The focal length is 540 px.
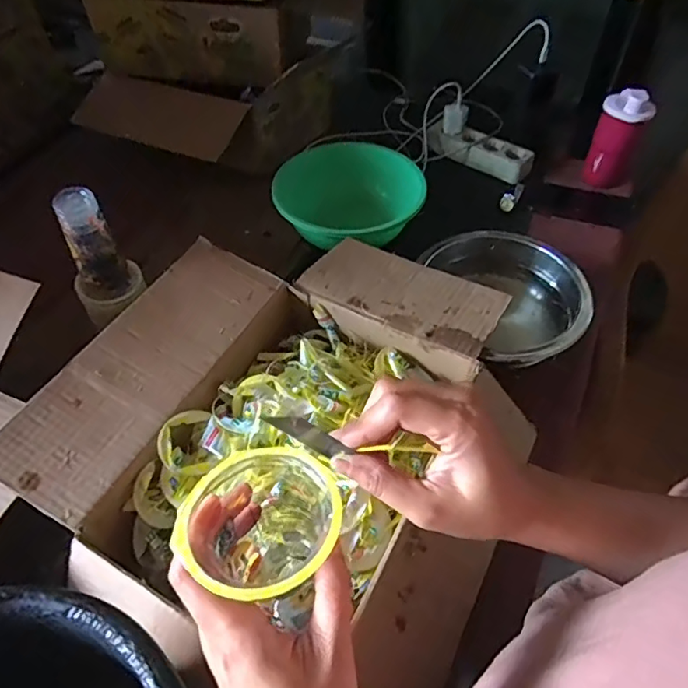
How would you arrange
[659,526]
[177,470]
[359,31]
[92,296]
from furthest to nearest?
[359,31] > [92,296] > [177,470] > [659,526]

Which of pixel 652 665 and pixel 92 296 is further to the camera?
pixel 92 296

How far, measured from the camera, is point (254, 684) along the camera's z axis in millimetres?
218

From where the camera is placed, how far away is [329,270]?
0.642 metres

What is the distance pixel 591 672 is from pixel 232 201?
30.73 inches

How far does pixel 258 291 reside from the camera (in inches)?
24.07

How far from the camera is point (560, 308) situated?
0.729 m

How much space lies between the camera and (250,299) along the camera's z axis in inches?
23.80

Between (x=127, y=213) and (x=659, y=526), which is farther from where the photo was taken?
(x=127, y=213)

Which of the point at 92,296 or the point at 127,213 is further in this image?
the point at 127,213

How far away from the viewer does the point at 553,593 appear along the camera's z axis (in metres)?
0.380

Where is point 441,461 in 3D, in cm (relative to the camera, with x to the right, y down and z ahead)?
(4.7, 5.7, 26.0)

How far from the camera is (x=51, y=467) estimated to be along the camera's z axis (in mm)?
476

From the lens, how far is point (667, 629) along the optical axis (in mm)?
212

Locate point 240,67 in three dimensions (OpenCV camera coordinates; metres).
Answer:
(-0.175, -0.469, 0.915)

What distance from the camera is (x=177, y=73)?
964 mm

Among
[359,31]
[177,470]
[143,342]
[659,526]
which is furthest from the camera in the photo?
[359,31]

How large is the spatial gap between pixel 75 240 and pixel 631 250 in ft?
3.533

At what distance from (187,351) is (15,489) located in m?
0.193

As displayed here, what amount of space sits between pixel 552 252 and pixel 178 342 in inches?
19.86

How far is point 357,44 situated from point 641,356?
95.4 centimetres

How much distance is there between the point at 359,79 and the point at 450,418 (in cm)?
108.0

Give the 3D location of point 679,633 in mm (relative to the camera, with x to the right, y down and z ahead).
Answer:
(129, 111, 207)
